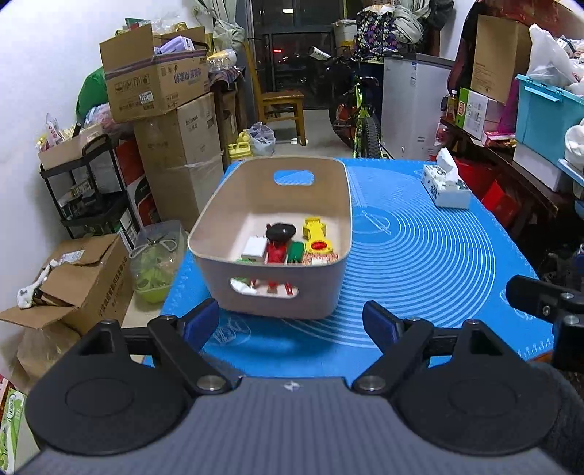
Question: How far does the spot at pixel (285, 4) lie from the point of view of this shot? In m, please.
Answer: 2.335 m

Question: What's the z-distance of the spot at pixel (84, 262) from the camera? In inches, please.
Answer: 31.1 in

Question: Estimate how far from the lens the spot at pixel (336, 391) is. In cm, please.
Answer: 5.6 cm

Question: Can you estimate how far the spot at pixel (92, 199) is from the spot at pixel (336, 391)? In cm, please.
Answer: 126.0 cm

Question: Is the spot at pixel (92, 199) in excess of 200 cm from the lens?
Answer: no

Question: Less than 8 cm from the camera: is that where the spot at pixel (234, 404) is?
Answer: yes

